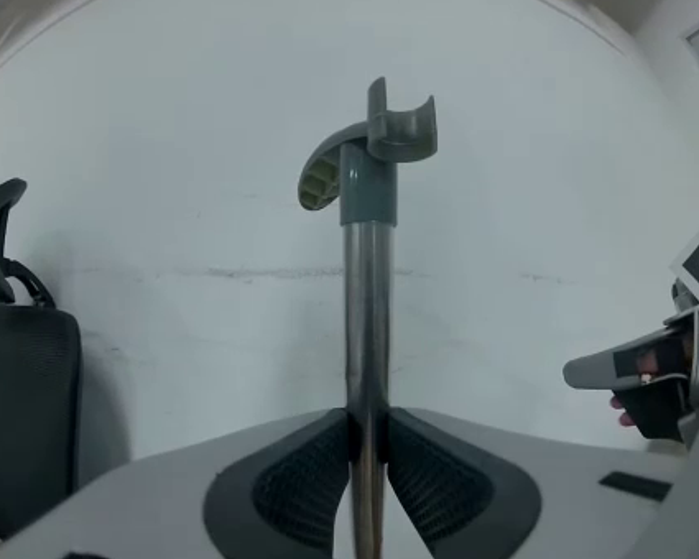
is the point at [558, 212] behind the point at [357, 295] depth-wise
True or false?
true
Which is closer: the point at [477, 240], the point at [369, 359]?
the point at [369, 359]
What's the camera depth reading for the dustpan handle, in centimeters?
8.7 cm
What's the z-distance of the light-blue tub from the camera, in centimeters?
I don't see any light-blue tub in this image.
